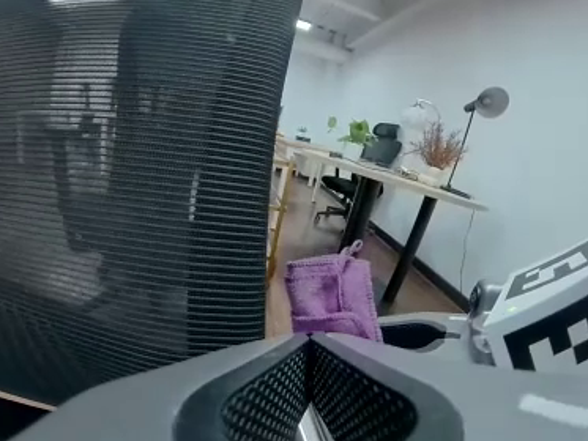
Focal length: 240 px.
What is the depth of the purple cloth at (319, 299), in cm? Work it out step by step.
Real size: about 6.3 cm
Endpoints: (291, 304), (372, 290)
Size in the image = sqrt((372 - 291)^2 + (304 - 290)^2) = 82 px
Depth = focal length * real size / size in the image = 240 * 6.3 / 82 = 18.4 cm
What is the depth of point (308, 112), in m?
4.43
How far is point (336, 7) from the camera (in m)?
2.88
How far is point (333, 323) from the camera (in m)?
0.16
